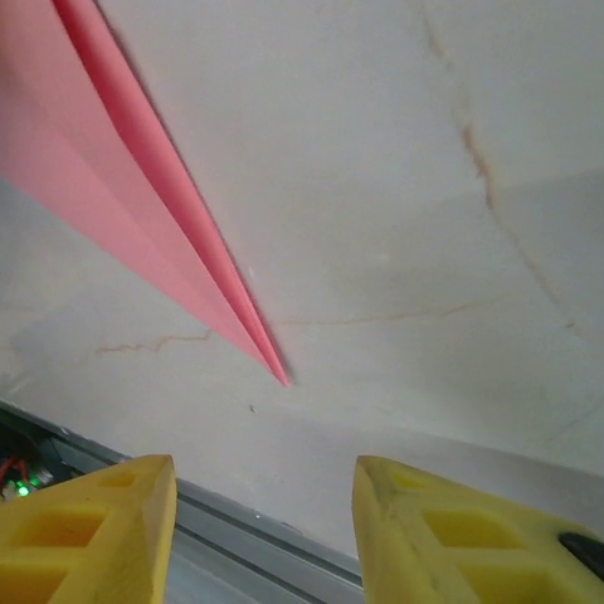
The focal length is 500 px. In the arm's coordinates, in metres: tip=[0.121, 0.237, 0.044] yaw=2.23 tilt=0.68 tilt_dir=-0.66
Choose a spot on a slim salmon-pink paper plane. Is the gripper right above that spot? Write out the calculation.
Slim salmon-pink paper plane: pixel (54, 106)
Going straight down, the gripper lands at: (357, 376)
Gap right in the image ≈ -0.102 m
Gap up in the image ≈ 0.046 m
Image right, in the arm's axes = (cos(yaw), sin(yaw)) = (cos(2.23), sin(2.23)) = (-0.612, 0.790)
Image up, in the arm's axes = (-sin(yaw), cos(yaw)) = (-0.790, -0.612)
Move = gap right × image right + gap up × image up = -0.102 × (-0.612, 0.790) + 0.046 × (-0.790, -0.612) = (0.026, -0.109) m
New position = tip + move = (0.121, 0.237) + (0.026, -0.109) = (0.147, 0.128) m
Distance to move = √(0.026² + (-0.109)²) = 0.112 m
Lined up (within 0.02 m)? 0.112 ≥ 0.02, so no
